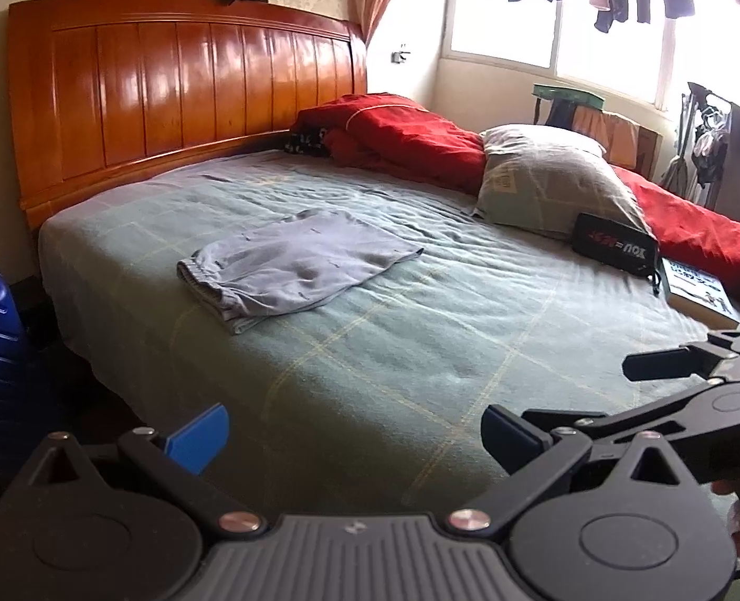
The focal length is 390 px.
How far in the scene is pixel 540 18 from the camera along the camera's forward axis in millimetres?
1942

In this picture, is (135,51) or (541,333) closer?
(541,333)

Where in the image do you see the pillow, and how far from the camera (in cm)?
[553, 187], 79.6 cm

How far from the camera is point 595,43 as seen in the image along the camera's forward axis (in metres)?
1.834

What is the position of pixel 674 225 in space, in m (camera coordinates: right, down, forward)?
(0.846, -0.215, 0.827)

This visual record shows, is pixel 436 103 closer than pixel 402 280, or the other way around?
pixel 402 280

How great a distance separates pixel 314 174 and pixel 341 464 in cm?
86.0

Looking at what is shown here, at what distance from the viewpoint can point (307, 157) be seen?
1.224 meters

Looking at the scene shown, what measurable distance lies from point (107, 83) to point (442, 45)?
242.5cm

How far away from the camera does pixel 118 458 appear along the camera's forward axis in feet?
0.250

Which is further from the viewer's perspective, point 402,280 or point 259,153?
point 259,153

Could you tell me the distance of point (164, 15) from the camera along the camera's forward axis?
0.744 m

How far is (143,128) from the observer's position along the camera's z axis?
832 mm

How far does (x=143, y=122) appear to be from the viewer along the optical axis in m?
0.825

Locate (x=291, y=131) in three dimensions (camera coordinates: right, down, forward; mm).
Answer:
(-271, -593, 1257)

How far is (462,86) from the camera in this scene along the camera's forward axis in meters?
2.415

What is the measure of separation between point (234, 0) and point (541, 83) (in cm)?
203.6

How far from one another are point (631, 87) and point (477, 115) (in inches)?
44.69
